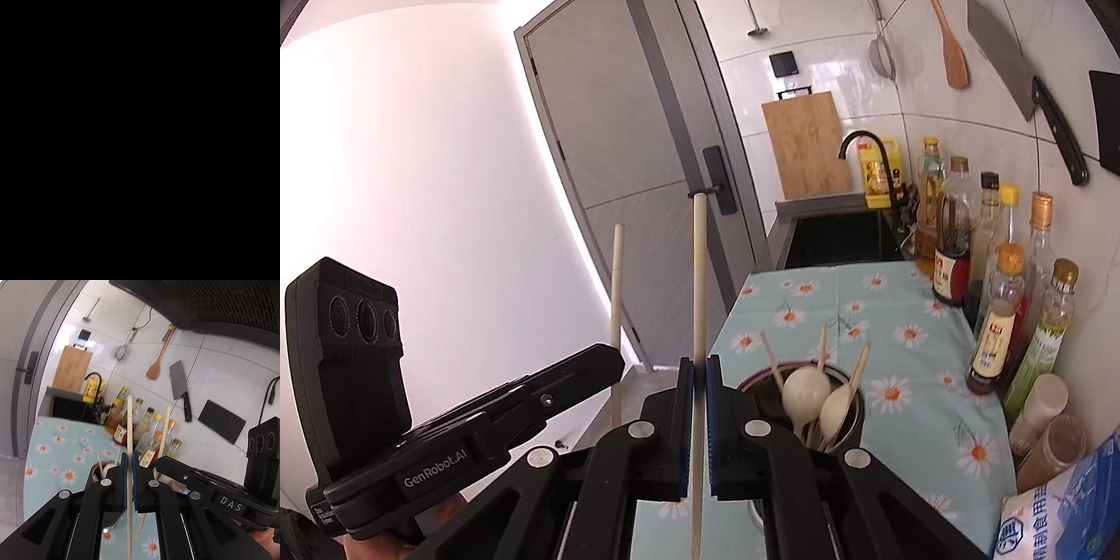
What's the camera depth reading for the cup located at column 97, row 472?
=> 25 centimeters.
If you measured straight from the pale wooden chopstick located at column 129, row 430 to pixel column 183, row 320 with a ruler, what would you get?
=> 63 centimeters.
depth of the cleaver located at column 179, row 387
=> 55 centimeters.
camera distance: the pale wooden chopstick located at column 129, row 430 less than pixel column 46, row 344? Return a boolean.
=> True
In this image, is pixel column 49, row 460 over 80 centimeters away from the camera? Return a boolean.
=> False
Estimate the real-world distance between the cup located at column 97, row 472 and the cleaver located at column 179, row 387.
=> 47 centimeters.
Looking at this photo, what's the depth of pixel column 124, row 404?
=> 74 centimeters.
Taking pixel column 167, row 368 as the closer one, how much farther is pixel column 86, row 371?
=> 39 centimeters.
